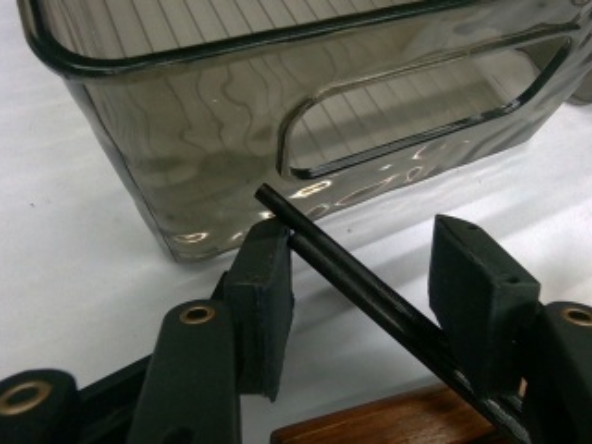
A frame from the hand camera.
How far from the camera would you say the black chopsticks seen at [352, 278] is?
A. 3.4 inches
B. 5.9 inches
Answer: A.
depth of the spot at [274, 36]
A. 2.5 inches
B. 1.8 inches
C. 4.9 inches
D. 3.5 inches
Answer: A.
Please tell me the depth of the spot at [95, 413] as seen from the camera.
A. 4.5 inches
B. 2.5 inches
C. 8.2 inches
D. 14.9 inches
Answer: B.
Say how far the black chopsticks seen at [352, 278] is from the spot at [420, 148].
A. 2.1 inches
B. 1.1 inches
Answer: A.
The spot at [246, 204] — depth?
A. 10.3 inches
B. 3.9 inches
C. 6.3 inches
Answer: B.
